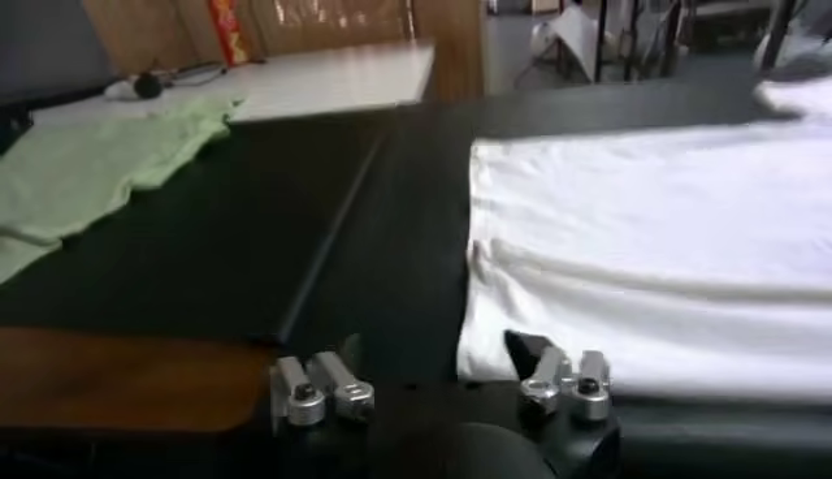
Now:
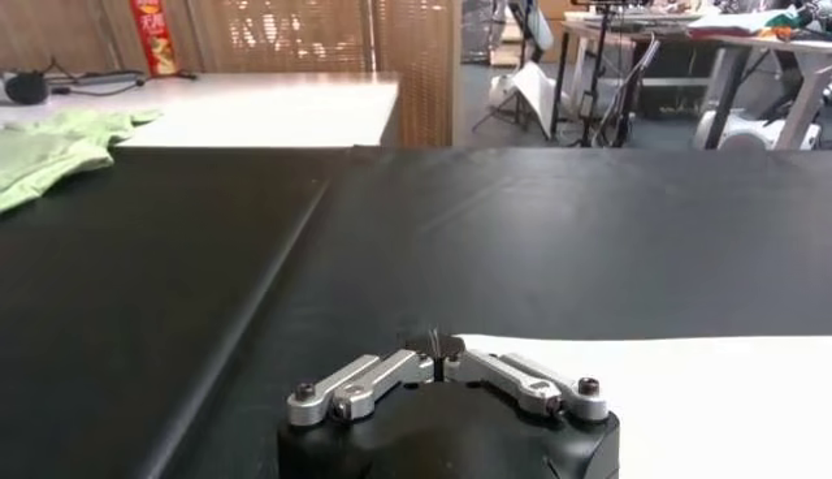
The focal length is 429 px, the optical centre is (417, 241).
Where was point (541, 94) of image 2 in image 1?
[583, 37]
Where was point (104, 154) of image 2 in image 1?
[223, 127]
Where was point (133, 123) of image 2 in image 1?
[233, 103]
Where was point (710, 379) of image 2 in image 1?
[617, 219]
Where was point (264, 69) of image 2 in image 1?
[317, 47]
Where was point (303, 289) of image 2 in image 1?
[375, 194]
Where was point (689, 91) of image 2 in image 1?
[752, 15]
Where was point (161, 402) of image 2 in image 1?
[308, 248]
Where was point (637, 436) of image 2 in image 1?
[563, 245]
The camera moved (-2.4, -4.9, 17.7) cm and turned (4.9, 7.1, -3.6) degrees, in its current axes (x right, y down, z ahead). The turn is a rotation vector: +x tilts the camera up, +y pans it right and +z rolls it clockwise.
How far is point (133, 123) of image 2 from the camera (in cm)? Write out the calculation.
Match in image 1: (233, 103)
Lens distortion: small
Without the rotation = (233, 103) rotated by (-4.9, -7.1, 3.6) degrees = (180, 122)
Shift in x = 180 - 133 = 47 px
Pixels from centre = 180 - 417 = -237 px
Depth = (focal length * move right - pixels from centre * move ahead) / shift = (429 * (-2.4) - (-237) * 17.7) / 47 = (-1029.6 - (-4194.9)) / 47 = 3165.3 / 47 = 67.3 cm
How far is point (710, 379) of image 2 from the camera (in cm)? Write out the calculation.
Match in image 1: (617, 219)
Lens distortion: small
Without the rotation = (617, 219) rotated by (-4.9, -7.1, 3.6) degrees = (555, 266)
Shift in x = 555 - 710 = -155 px
Pixels from centre = 555 - 417 = 138 px
Depth = (focal length * move right - pixels from centre * move ahead) / shift = (429 * (-2.4) - 138 * 17.7) / (-155) = (-1029.6 - 2442.6) / (-155) = -3472.2 / (-155) = 22.4 cm
